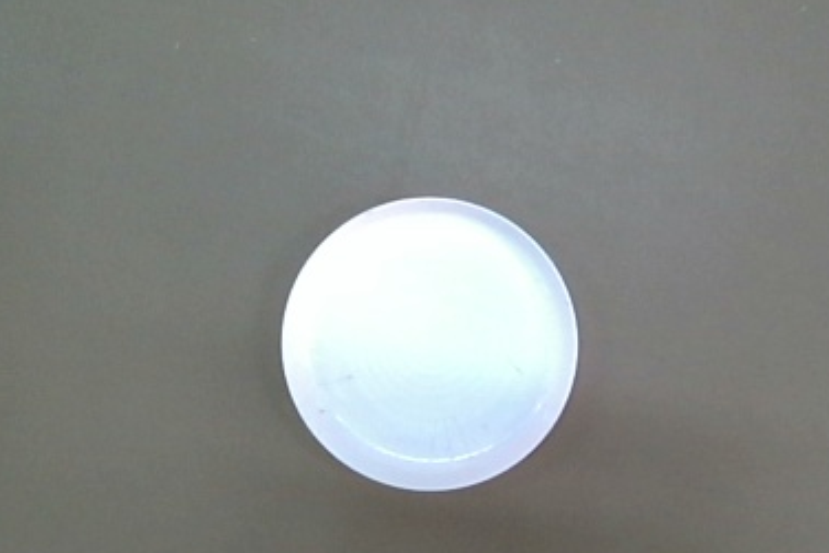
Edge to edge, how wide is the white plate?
0.186 metres
